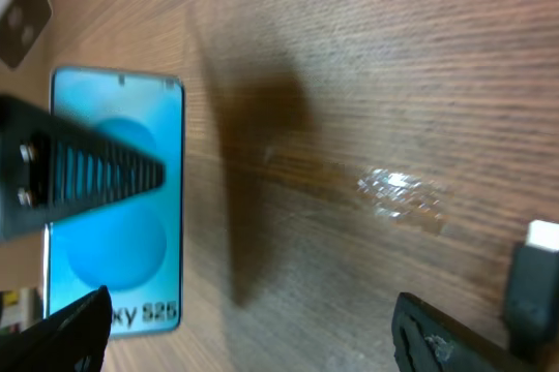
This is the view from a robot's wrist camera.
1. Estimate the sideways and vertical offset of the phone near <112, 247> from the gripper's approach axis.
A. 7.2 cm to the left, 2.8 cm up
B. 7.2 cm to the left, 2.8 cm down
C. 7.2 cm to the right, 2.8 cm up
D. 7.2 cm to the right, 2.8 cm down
B. 7.2 cm to the left, 2.8 cm down
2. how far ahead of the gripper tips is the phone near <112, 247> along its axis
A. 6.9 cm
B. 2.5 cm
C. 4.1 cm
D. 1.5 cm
A. 6.9 cm
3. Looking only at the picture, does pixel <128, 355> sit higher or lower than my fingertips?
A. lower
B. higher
A. lower
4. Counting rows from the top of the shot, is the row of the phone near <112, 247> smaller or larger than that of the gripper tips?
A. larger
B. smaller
B. smaller
